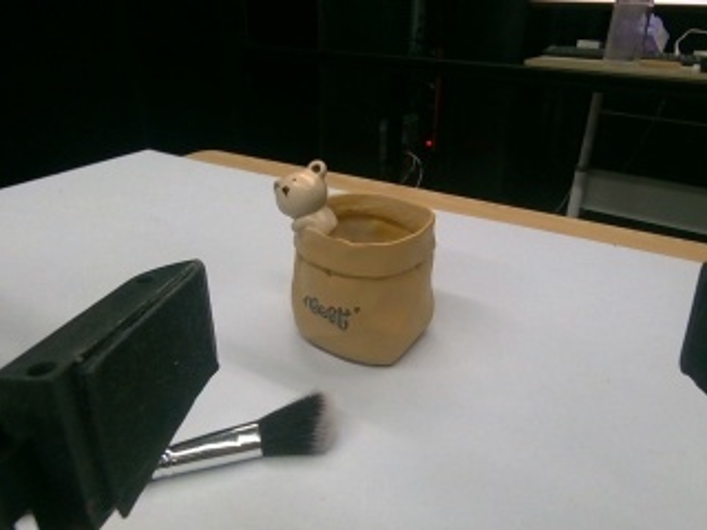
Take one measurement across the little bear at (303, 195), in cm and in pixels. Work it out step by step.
True size ~ 2.9 cm
Opposite edges: (298, 170), (310, 226)
Size in pixels = sqrt((310 - 298)**2 + (226 - 170)**2) = 57 px
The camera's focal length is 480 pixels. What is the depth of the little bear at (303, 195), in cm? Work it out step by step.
Depth = focal length * true size / size in pixels = 480 * 2.9 / 57 = 24.4 cm
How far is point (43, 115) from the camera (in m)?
1.123
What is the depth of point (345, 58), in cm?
124.8
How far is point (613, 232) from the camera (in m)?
0.491
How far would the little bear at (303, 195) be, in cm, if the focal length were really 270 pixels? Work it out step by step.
Depth = focal length * true size / size in pixels = 270 * 2.9 / 57 = 13.7 cm
